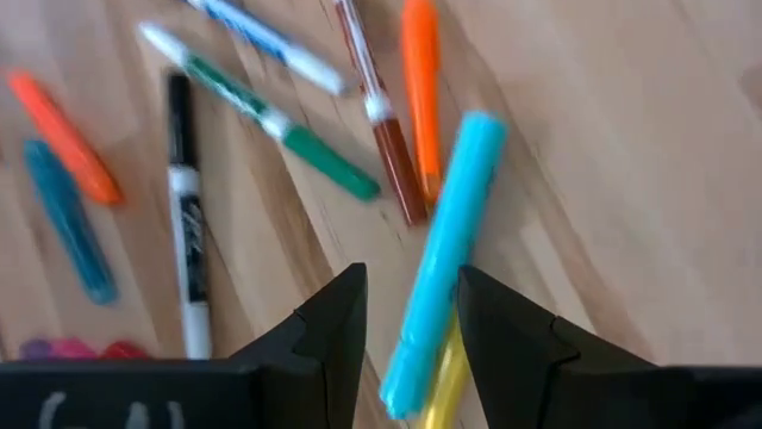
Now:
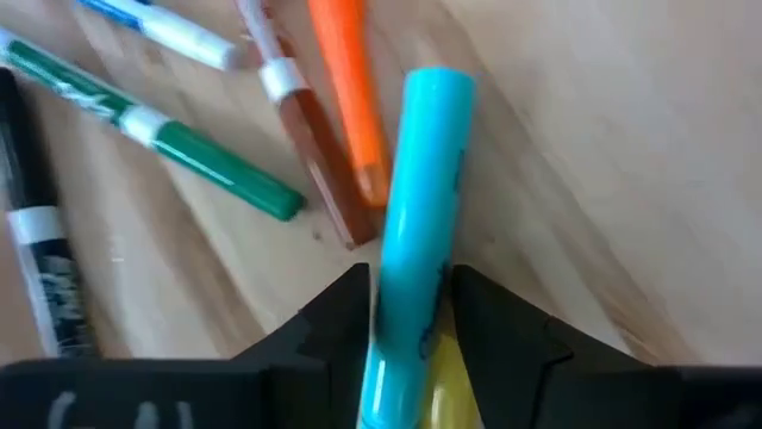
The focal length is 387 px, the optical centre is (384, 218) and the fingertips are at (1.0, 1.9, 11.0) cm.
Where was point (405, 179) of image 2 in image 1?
[451, 190]
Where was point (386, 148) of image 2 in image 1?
[442, 164]
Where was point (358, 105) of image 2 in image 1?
[428, 133]
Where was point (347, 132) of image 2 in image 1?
[417, 150]
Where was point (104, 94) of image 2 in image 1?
[246, 96]
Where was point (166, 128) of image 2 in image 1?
[286, 124]
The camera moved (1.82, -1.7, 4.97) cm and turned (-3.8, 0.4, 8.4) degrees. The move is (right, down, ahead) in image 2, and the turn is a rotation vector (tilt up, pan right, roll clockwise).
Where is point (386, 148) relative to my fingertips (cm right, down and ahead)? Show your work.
Same point in image 1: (442, 164)
Lens distortion: small
Without the rotation = (442, 164) rotated by (3.8, -0.4, -8.4) degrees = (429, 130)
Parallax in x = 429 - 386 = 43 px
Pixels from centre = 429 - 384 = 45 px
Depth = (focal length × move right - pixels from centre × move ahead) / parallax = (387 × 1.82 - 45 × 4.97) / 43 = (704.34 - 223.65) / 43 = 480.69 / 43 = 11.2 cm
Right of the camera = (x - centre x) × depth / focal length = (386 - 384) × 11.2 / 387 = 0.1 cm
Down from the camera = (y - centre y) × depth / focal length = (148 - 218) × 11.2 / 387 = -2.0 cm
Offset = (right, down, depth) - fingertips = (0.1, -2.0, 11.2) - (1.0, 1.9, 11.0) = (-0.9, -3.9, 0.2) cm
Would closing now pinch that exact spot? no
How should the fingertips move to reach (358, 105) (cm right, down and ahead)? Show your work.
Same point in image 1: (428, 133)
Lens distortion: small
Without the rotation = (428, 133) rotated by (3.8, -0.4, -8.4) degrees = (411, 100)
Parallax in x = 411 - 358 = 53 px
Pixels from centre = 411 - 384 = 27 px
Depth = (focal length × move right - pixels from centre × move ahead) / parallax = (387 × 1.82 - 27 × 4.97) / 53 = (704.34 - 134.19) / 53 = 570.15 / 53 = 10.8 cm
Right of the camera = (x - centre x) × depth / focal length = (358 - 384) × 10.8 / 387 = -0.7 cm
Down from the camera = (y - centre y) × depth / focal length = (105 - 218) × 10.8 / 387 = -3.2 cm
Offset = (right, down, depth) - fingertips = (-0.7, -3.2, 10.8) - (1.0, 1.9, 11.0) = (-1.7, -5.1, -0.2) cm
Would closing now pinch that exact spot? no
